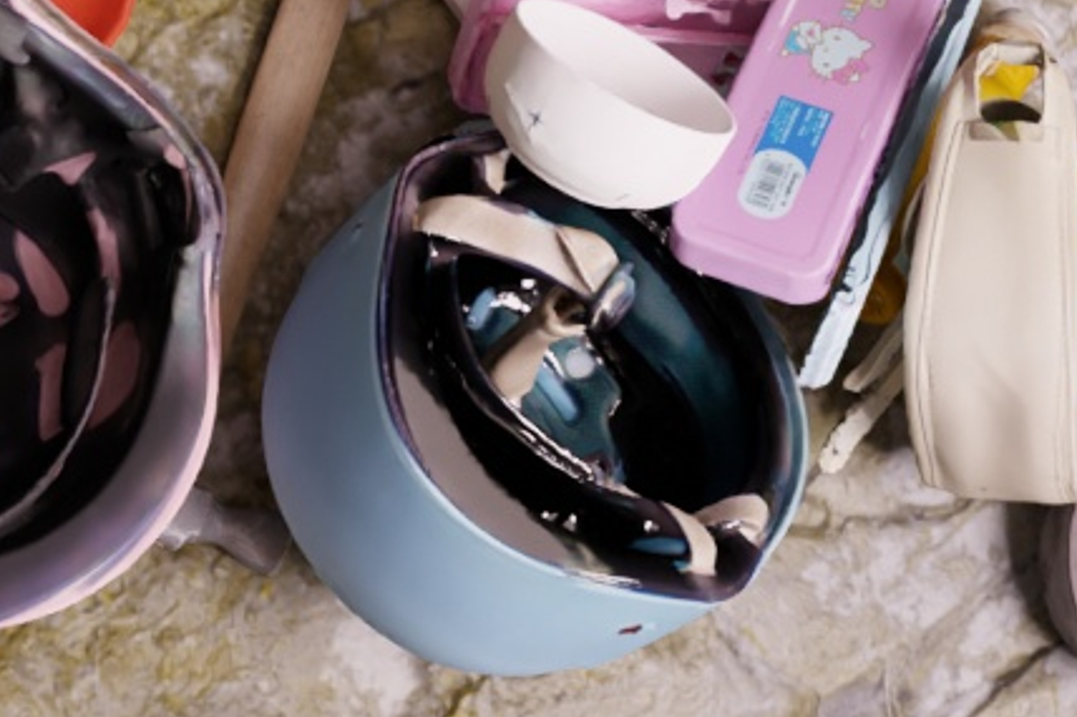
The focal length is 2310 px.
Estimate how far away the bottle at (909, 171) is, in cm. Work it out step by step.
Opposite edges: (996, 9), (840, 333)
Physical size ≈ 18.4 cm
Size in pixels = √((996 - 840)² + (333 - 9)²) = 360 px
Distance from the camera = focal length × physical size / size in pixels = 2310 × 18.4 / 360 = 118.1 cm
